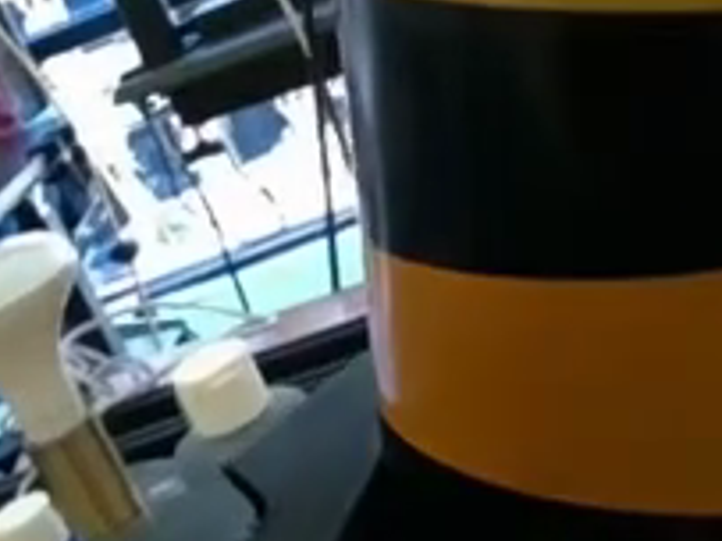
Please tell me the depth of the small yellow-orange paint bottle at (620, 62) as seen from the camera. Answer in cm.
About 5.9 centimeters.
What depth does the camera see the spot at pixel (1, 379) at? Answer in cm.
About 60.2 centimeters.
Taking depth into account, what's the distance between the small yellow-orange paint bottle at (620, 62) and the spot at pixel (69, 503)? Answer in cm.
60.5 centimeters or so.
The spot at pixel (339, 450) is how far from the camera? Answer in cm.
About 8.0 centimeters.
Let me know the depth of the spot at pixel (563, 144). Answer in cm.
I'd estimate 6.2 centimeters.
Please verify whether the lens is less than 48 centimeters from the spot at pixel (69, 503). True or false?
False
